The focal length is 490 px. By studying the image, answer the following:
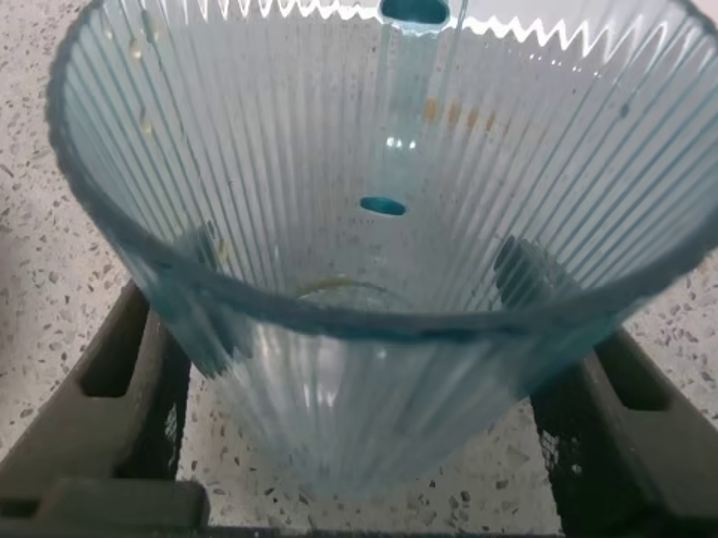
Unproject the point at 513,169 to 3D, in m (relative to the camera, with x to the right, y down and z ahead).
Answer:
(0.037, -0.024, 0.122)

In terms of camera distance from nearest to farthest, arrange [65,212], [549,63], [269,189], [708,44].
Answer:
1. [708,44]
2. [549,63]
3. [269,189]
4. [65,212]

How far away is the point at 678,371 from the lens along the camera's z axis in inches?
6.50

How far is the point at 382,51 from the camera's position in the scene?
119mm

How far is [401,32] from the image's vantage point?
11.5cm

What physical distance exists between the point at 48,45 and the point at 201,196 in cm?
16.6

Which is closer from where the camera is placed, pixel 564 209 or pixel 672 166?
pixel 672 166

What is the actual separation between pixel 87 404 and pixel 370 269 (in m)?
0.110

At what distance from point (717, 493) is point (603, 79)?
0.074 metres

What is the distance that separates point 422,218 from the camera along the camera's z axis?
0.493ft

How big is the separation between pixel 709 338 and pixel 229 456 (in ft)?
0.527

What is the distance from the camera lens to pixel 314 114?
0.422 ft

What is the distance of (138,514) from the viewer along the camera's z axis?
58 mm

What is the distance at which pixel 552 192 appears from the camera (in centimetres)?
11.3

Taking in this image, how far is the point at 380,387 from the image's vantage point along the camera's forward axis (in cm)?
6.4

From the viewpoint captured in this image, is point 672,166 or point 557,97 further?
point 557,97

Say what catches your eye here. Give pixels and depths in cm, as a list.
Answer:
- cup [400, 224]: 15.6 cm

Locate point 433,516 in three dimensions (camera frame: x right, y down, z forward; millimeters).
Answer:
(21, 71, 141)
